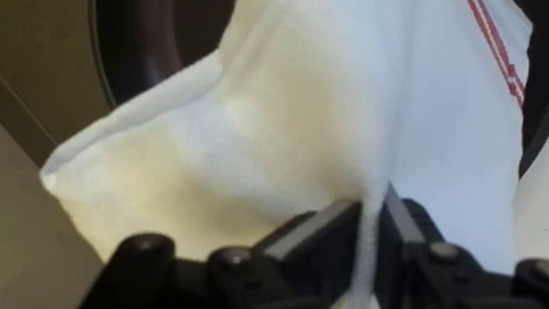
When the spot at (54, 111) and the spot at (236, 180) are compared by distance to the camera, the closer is the spot at (236, 180).
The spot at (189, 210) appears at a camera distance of 172 millimetres.
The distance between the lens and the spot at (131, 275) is 117 millimetres.
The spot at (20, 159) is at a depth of 1523 millimetres.
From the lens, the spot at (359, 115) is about 156 millimetres away.
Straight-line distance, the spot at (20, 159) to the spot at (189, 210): 1483 millimetres.
